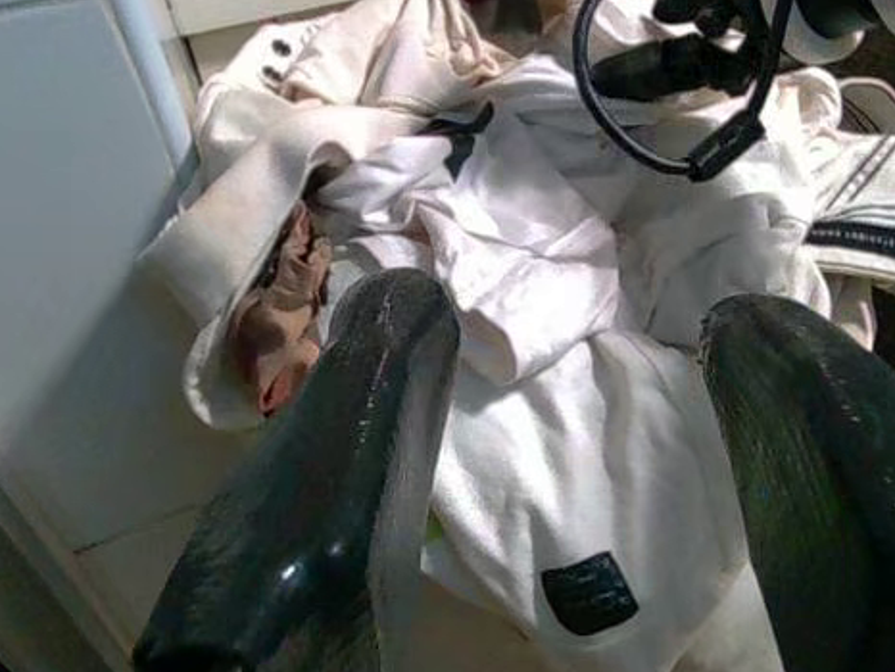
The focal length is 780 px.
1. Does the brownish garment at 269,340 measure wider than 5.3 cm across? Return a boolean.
False
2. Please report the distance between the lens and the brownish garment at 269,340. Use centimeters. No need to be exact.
30 cm.
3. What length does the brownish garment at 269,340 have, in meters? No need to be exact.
0.06 m.
